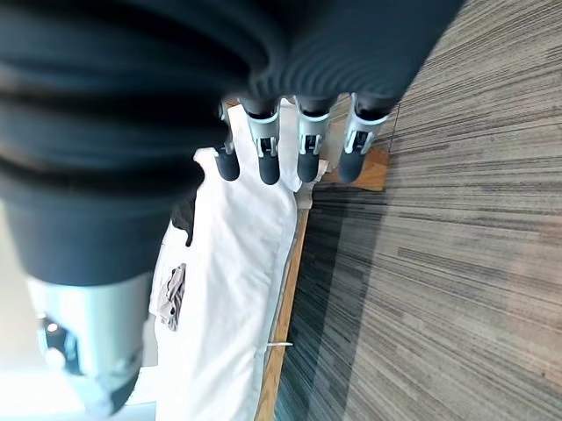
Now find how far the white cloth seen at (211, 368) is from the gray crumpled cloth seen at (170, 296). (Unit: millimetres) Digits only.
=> 268
